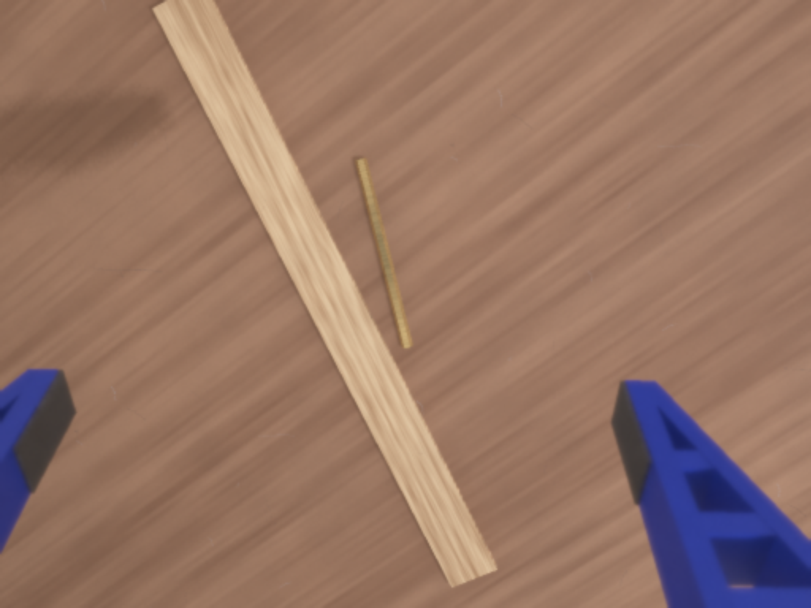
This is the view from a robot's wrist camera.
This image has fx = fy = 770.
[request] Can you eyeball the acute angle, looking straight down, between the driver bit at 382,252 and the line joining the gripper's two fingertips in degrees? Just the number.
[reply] 75
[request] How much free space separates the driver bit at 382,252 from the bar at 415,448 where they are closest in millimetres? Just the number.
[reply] 5
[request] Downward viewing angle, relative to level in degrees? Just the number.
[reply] 77
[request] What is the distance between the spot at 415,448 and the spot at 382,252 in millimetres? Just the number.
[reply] 80
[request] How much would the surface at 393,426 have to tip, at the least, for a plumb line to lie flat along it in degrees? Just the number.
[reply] 90
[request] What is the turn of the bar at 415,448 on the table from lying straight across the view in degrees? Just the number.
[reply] 64
